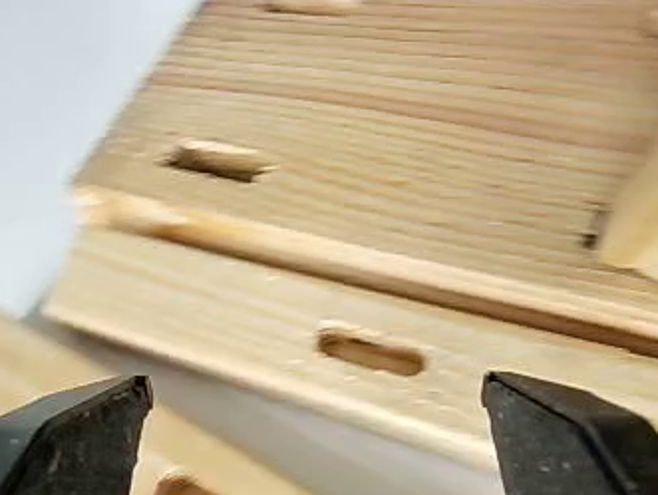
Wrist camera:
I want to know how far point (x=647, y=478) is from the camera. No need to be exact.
That's 6 cm.
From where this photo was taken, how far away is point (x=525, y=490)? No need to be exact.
Estimated at 8 cm.
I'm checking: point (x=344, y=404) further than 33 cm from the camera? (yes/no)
No.
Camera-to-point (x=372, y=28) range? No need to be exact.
Roughly 24 cm.
